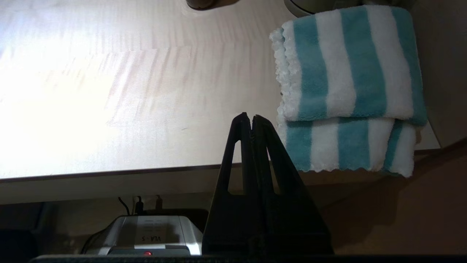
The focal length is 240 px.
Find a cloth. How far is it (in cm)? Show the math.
Position in the image: (346, 91)
Opposite edges: (281, 99), (422, 88)
Size in pixels = √((422 - 281)² + (99 - 88)²) = 141 px
Real size ≈ 15.4 cm
Depth = focal length · real size / size in pixels = 240 · 15.4 / 141 = 26.2 cm
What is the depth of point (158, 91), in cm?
34.3
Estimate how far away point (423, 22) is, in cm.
29.0
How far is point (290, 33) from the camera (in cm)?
29.8
